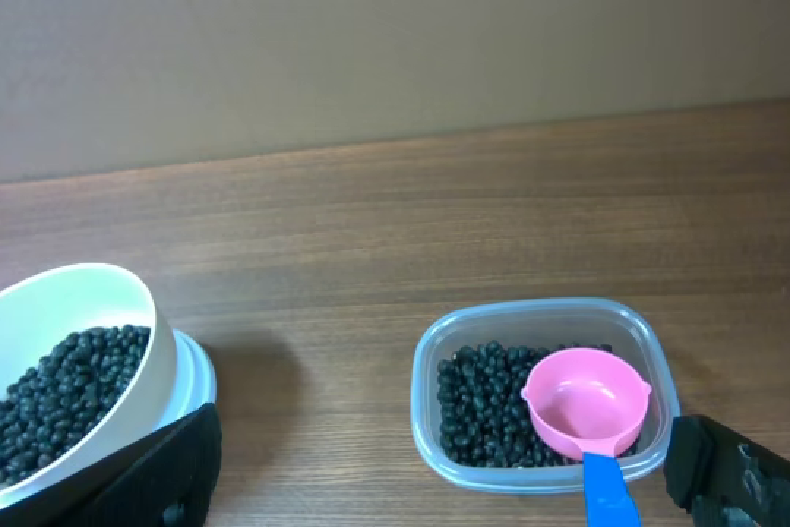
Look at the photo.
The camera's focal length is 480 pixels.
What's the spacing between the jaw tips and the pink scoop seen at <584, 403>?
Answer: Distance is 251 mm.
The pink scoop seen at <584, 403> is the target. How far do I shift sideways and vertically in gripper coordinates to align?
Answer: The gripper should go 89 mm right and 149 mm down.
